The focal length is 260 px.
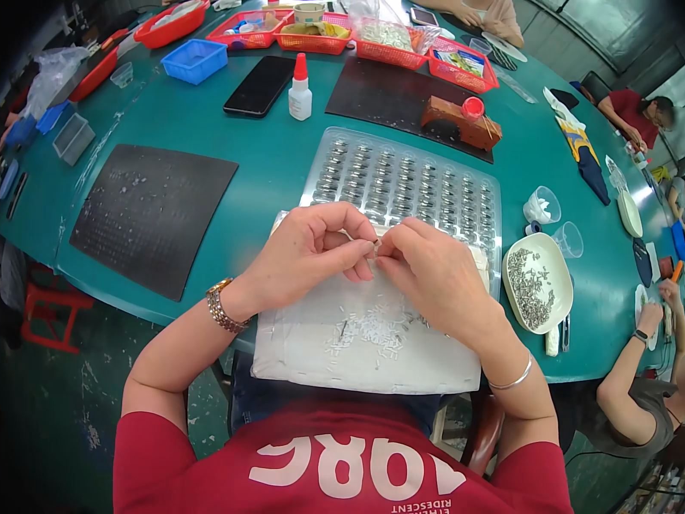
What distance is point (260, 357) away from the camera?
0.25m

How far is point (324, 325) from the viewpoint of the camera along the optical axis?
258 millimetres

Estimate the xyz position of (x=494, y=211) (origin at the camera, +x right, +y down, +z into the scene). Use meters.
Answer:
(0.217, -0.070, 0.330)

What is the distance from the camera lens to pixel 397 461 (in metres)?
0.20

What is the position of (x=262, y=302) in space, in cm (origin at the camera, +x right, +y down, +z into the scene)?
(-6.9, 3.8, 21.7)

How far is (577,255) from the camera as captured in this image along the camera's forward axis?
0.33 meters

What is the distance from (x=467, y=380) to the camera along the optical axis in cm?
25.5

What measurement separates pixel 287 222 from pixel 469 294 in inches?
6.57

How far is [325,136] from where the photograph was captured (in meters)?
0.34

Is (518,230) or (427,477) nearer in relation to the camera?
(427,477)

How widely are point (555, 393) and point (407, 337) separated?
2.151 ft

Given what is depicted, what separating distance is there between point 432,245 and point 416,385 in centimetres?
15.1

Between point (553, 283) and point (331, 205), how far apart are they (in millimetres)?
381

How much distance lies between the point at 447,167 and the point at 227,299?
1.068 feet

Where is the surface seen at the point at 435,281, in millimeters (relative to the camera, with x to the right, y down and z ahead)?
(77, 19, 207)

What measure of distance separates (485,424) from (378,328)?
0.28 metres

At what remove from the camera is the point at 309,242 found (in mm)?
223

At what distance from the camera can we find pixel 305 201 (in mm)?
307

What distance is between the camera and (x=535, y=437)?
7.95 inches
